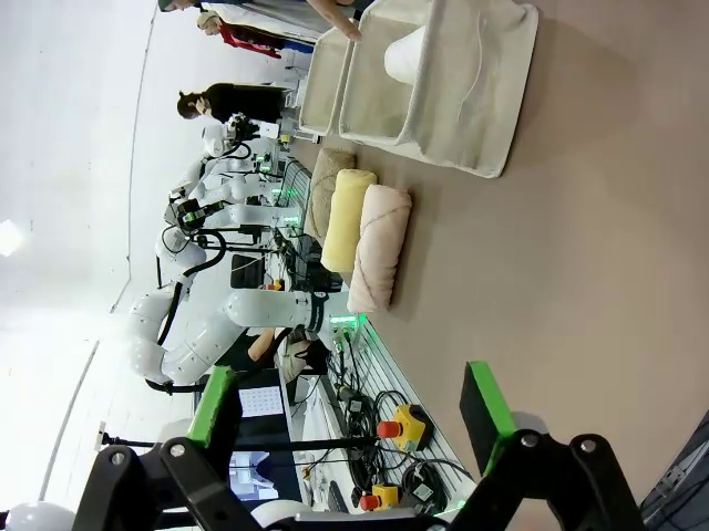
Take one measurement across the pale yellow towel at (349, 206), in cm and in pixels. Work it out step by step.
True span ≈ 21.4 cm
Endpoints: (332, 271), (359, 170)
Span in the image = √((359 - 332)² + (271 - 170)²) = 105 px
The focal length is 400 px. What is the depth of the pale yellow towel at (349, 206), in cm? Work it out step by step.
Distance = focal length × true span / span in the image = 400 × 21.4 / 105 = 81.5 cm
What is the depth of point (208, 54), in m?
3.970
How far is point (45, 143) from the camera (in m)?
3.473
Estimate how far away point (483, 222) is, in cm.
46.1
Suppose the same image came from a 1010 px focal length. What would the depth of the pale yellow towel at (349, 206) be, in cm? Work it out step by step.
Distance = focal length × true span / span in the image = 1010 × 21.4 / 105 = 205.8 cm
